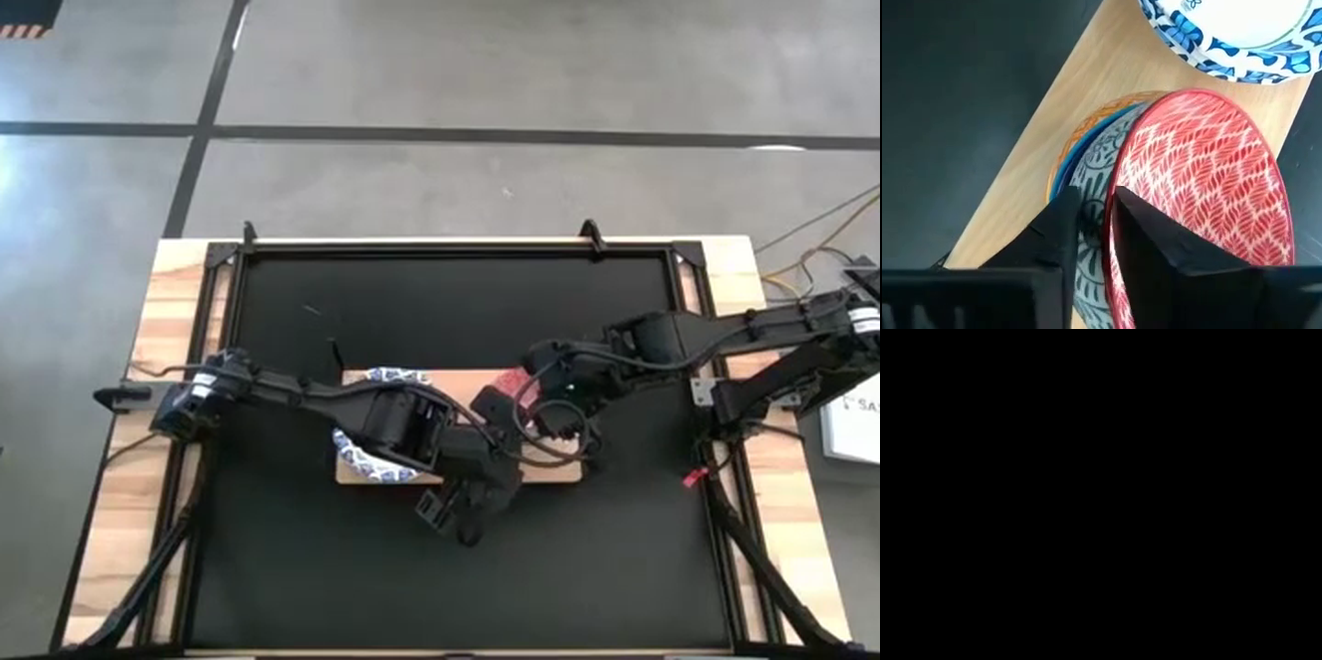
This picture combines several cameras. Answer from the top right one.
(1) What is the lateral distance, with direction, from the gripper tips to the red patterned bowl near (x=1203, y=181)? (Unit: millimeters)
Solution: 53 right
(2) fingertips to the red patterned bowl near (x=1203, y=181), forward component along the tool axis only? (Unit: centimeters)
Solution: 4.6
